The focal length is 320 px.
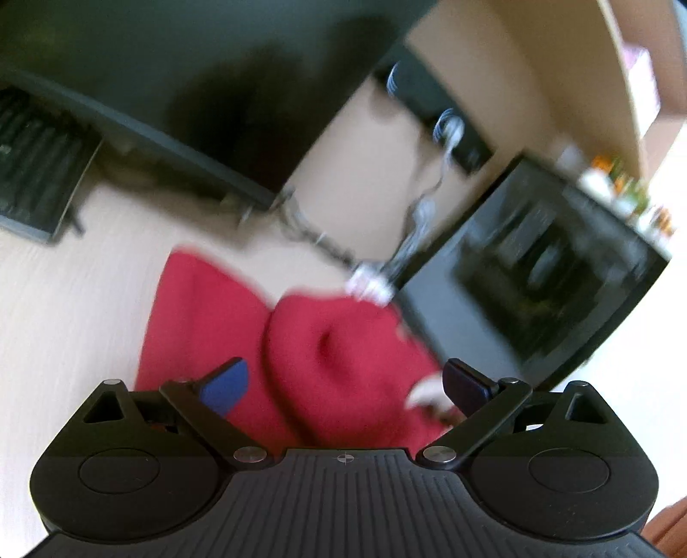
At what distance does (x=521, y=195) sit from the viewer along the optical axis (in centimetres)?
48.9

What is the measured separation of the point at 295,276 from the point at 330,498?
1.327 ft

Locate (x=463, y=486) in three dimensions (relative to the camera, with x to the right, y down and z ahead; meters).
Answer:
(0.023, 0.040, 0.048)

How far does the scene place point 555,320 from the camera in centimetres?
38.2

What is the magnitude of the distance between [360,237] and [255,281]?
293 millimetres

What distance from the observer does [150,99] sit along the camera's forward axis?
0.20 metres

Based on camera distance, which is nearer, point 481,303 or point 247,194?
point 247,194

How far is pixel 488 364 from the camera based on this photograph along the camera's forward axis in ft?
1.41

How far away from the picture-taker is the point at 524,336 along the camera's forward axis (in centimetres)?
40.9

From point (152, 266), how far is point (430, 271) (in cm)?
47.2

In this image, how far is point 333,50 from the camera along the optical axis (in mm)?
237

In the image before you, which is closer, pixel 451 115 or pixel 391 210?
pixel 451 115

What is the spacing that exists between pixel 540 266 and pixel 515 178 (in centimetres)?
17.8

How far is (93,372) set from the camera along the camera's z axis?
156mm

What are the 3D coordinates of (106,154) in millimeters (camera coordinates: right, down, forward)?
(-297, -153, 297)

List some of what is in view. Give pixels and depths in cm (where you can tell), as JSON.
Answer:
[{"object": "keyboard", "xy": [38, 180]}, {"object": "dark monitor", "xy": [193, 86], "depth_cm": 21.4}, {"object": "black PC case", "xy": [549, 266], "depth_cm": 41.8}, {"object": "red fleece garment", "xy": [326, 356]}]

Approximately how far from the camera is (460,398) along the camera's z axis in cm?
11.8

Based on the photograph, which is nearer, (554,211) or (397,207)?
(554,211)
